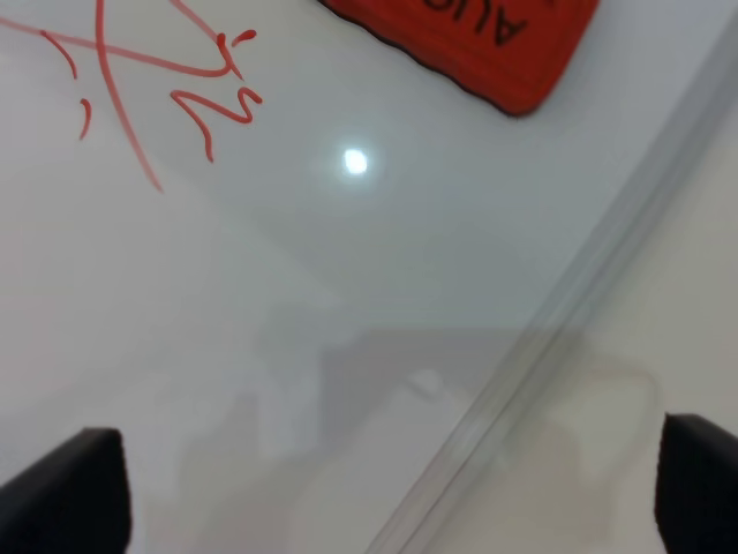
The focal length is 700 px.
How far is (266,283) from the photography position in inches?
10.79

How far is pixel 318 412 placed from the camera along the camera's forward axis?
27.8cm

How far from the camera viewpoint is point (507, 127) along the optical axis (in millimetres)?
274

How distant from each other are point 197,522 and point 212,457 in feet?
0.09

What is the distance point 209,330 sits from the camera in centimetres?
27.4

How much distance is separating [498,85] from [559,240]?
6.5 cm

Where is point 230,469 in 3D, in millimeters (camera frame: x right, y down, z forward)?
(-56, 75, 278)

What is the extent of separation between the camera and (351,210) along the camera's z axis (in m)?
0.27

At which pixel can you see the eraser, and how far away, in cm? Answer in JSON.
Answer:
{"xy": [461, 47], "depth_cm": 25.6}

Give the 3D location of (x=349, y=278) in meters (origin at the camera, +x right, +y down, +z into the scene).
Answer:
(-0.009, 0.000, 0.276)

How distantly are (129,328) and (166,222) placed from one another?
0.04 metres

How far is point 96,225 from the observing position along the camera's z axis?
27.0 centimetres

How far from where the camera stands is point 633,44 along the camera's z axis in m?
0.27

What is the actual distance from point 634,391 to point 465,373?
0.07 meters

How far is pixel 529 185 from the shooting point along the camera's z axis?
27.6cm
